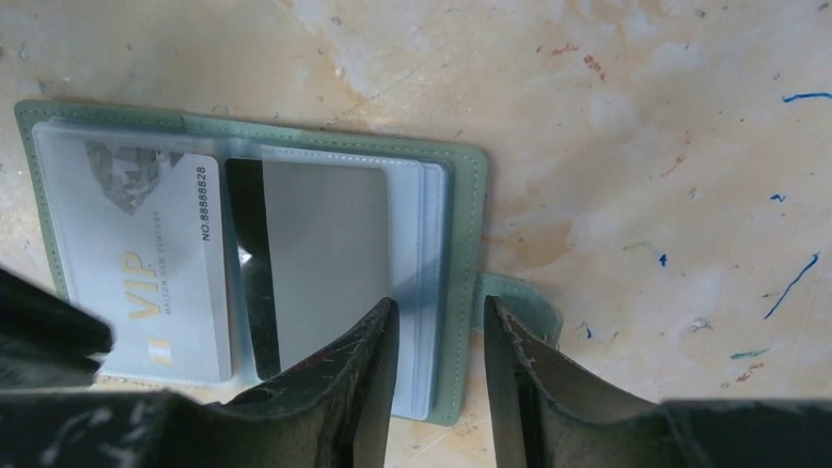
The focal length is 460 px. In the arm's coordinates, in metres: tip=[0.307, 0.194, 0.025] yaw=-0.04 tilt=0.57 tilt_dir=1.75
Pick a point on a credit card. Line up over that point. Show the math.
Credit card: pixel (130, 184)
Going straight down, the gripper lands at: (442, 302)
Offset right in the picture: about -0.101 m
Offset up in the picture: about 0.037 m
Picture right, in the arm's axes = (cos(yaw), sin(yaw)) = (cos(-0.04), sin(-0.04)) = (0.999, -0.040)
Picture up, in the arm's axes = (-sin(yaw), cos(yaw)) = (0.040, 0.999)
Move = offset right * picture right + offset up * picture up = -0.101 * (0.999, -0.040) + 0.037 * (0.040, 0.999) = (-0.099, 0.041) m
Target = tip + move = (0.307, 0.194) + (-0.099, 0.041) = (0.208, 0.235) m
Distance to move = sqrt((-0.099)^2 + 0.041^2) = 0.107 m
Already lined up (within 0.02 m)? 0.107 >= 0.02, so no
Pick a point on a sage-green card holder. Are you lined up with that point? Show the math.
Sage-green card holder: pixel (467, 285)
Going straight down, the gripper lands at: (442, 302)
Offset right in the picture: about 0.008 m
Offset up in the picture: about 0.003 m
Picture right, in the arm's axes = (cos(yaw), sin(yaw)) = (cos(-0.04), sin(-0.04)) = (0.999, -0.040)
Picture up, in the arm's axes = (-sin(yaw), cos(yaw)) = (0.040, 0.999)
Move = offset right * picture right + offset up * picture up = 0.008 * (0.999, -0.040) + 0.003 * (0.040, 0.999) = (0.008, 0.003) m
Target = tip + move = (0.307, 0.194) + (0.008, 0.003) = (0.315, 0.197) m
Distance to move = sqrt(0.008^2 + 0.003^2) = 0.009 m
Lined up (within 0.02 m)? 0.009 < 0.02, so yes
